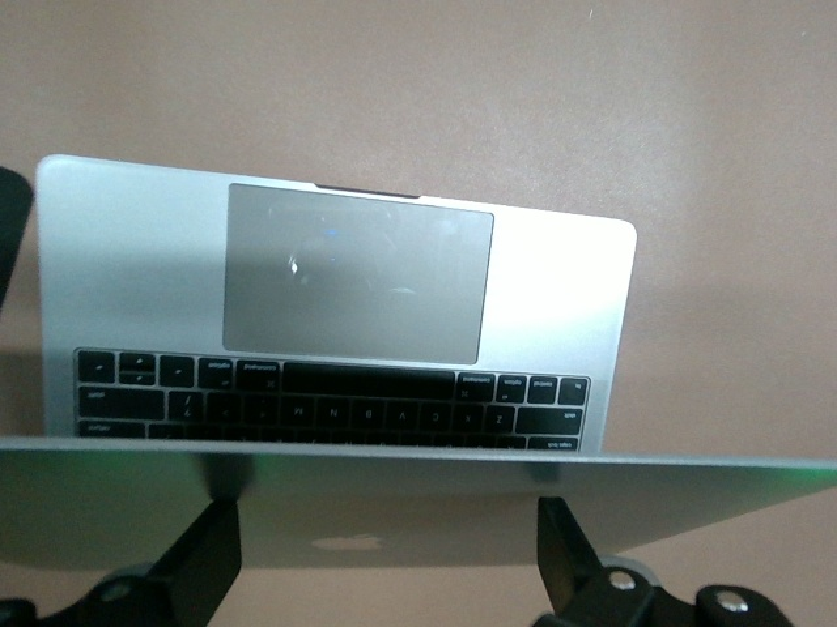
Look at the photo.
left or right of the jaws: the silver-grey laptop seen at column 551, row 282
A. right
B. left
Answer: A
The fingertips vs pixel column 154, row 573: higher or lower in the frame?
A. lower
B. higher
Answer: B
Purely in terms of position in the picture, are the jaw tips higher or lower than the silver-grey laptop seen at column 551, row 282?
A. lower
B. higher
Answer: A
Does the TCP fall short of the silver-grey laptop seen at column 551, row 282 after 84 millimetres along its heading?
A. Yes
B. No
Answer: A
